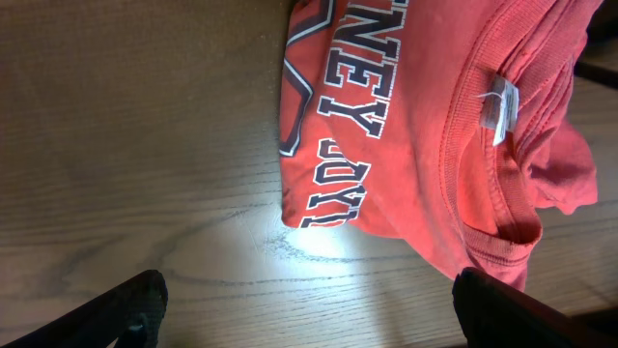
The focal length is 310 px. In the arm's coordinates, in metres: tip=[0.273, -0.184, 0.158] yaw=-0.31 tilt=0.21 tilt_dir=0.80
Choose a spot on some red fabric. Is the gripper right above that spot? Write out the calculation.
Red fabric: at (438, 189)
Going straight down, the gripper lands at: (291, 167)
Offset right in the image ≈ 0.086 m
Offset up in the image ≈ 0.000 m
Image right, in the arm's axes = (cos(yaw), sin(yaw)) = (cos(-0.31), sin(-0.31)) = (0.952, -0.305)
Image up, in the arm's axes = (-sin(yaw), cos(yaw)) = (0.305, 0.952)
Move = offset right × image right + offset up × image up = 0.086 × (0.952, -0.305) + 0.000 × (0.305, 0.952) = (0.082, -0.026) m
Target = tip + move = (0.273, -0.184) + (0.082, -0.026) = (0.355, -0.210) m
Distance to move = √(0.082² + (-0.026)²) = 0.086 m
Lined up (within 0.02 m)? 0.086 ≥ 0.02, so no
